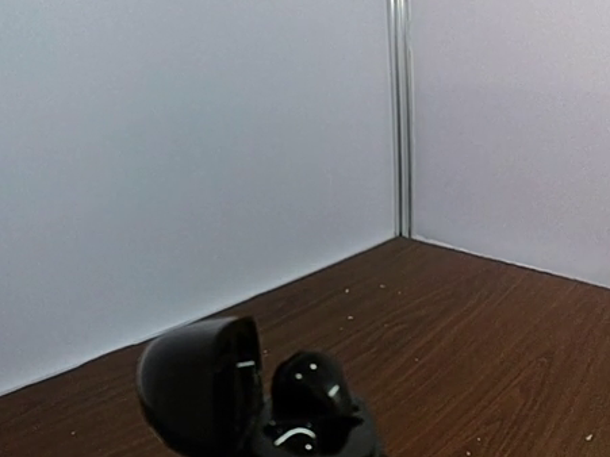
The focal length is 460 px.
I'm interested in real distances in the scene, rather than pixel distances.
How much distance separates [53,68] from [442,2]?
2.307 feet

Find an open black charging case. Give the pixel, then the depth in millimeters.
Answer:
(295, 445), 62 millimeters

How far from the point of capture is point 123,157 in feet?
1.861

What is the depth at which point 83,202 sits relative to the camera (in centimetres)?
53.9

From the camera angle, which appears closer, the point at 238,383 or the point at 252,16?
the point at 238,383

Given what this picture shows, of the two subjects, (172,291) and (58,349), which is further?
(172,291)

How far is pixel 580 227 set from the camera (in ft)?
2.260

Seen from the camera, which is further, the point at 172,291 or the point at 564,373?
the point at 172,291

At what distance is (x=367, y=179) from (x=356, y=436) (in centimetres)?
84.6

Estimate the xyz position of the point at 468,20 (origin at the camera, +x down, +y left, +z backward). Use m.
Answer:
(-0.393, -0.308, -0.763)

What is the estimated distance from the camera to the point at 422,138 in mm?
917

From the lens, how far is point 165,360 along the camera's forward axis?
0.063 m

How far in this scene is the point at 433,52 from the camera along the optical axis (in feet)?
2.761

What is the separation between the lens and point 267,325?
2.054 feet

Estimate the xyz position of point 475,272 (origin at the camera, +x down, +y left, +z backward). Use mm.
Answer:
(75, -294, -745)

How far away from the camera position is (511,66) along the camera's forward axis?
72.4 centimetres

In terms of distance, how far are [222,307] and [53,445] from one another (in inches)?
14.14

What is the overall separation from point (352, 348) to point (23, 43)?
559 mm
